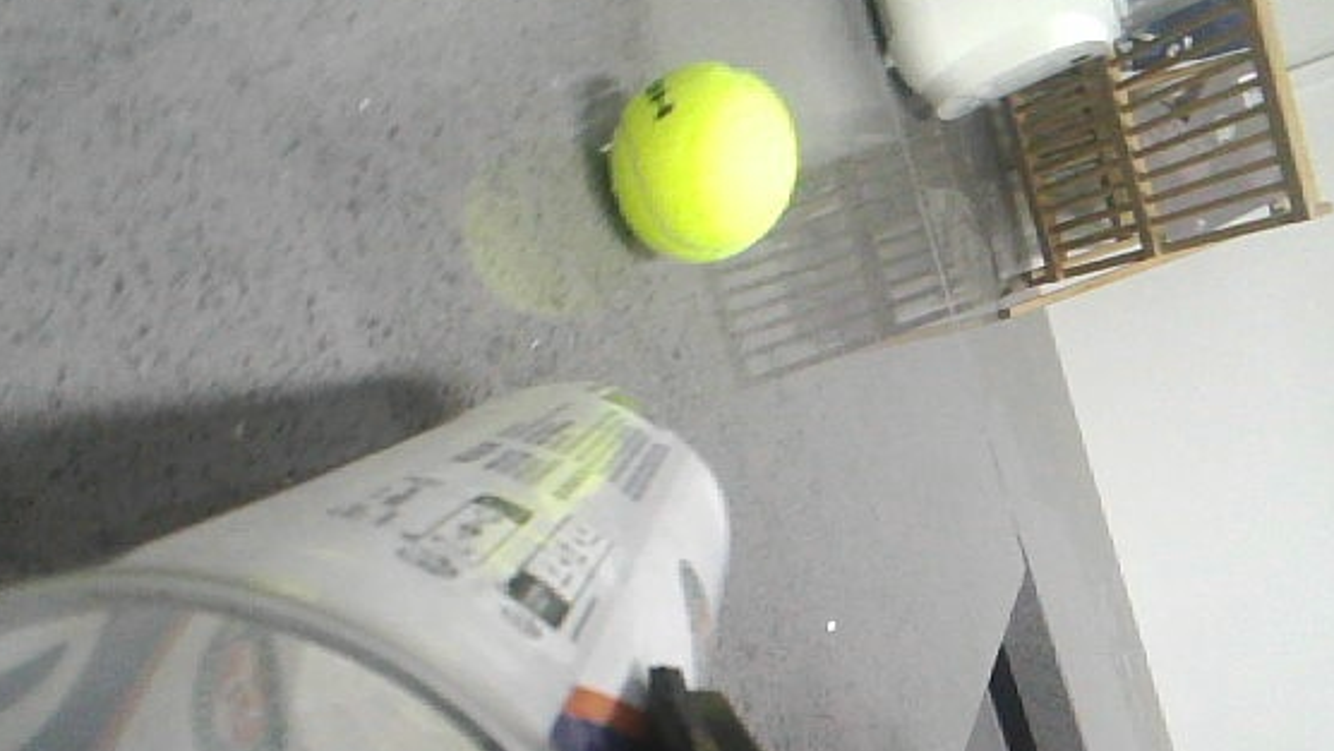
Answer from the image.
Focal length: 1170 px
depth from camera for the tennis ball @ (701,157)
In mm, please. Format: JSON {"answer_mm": 390}
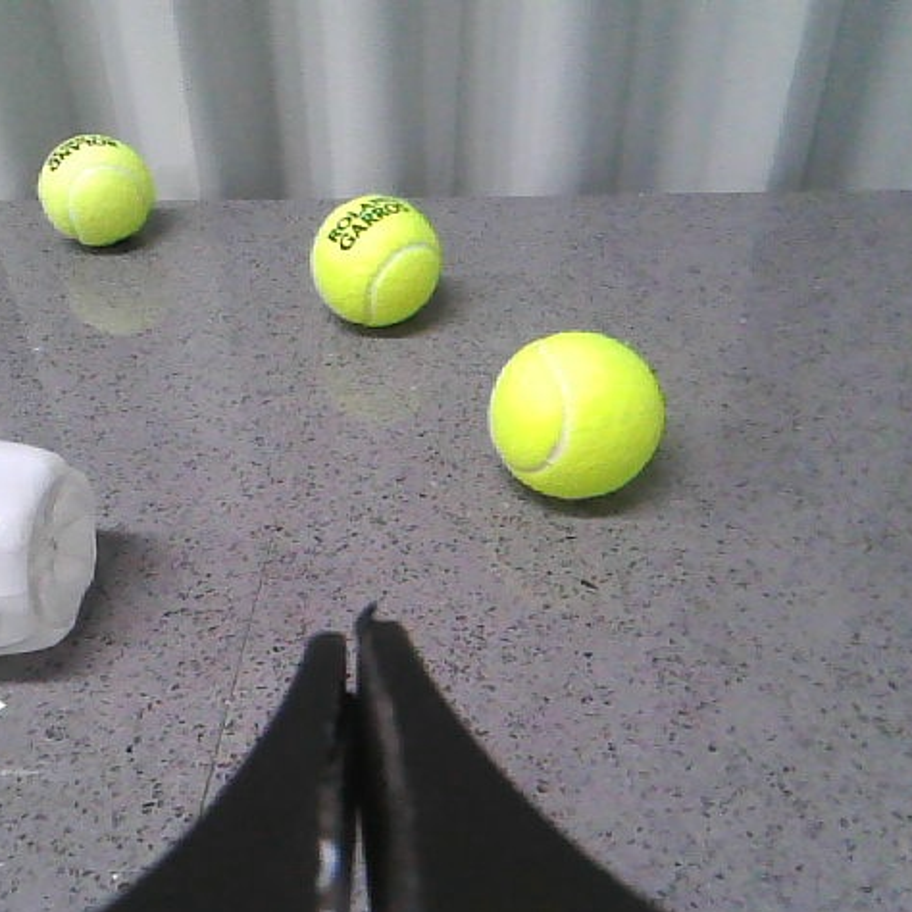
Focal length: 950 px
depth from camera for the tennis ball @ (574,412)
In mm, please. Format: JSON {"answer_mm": 350}
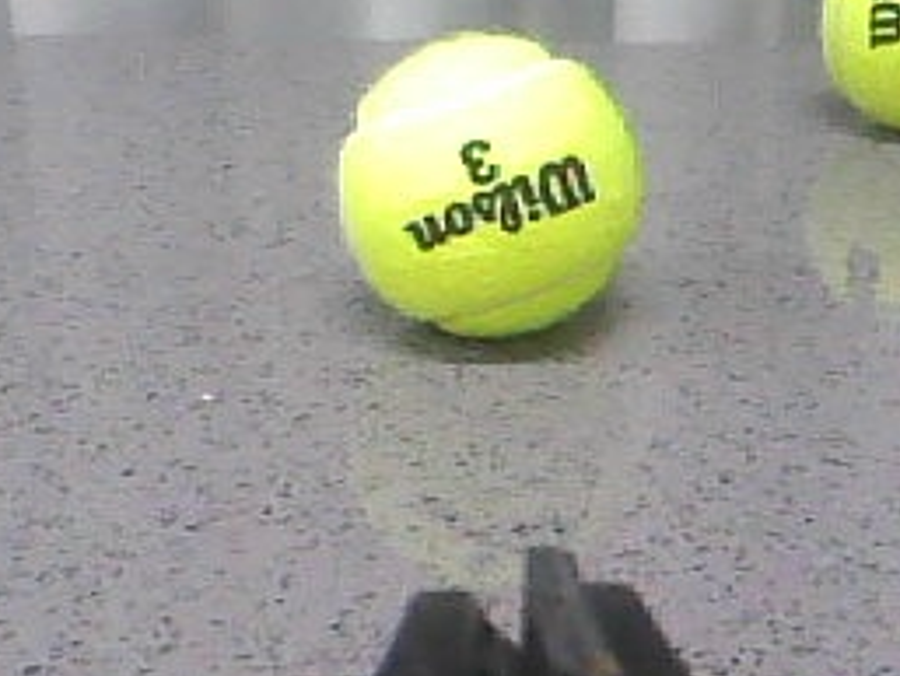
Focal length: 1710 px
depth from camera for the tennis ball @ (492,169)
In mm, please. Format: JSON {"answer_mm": 360}
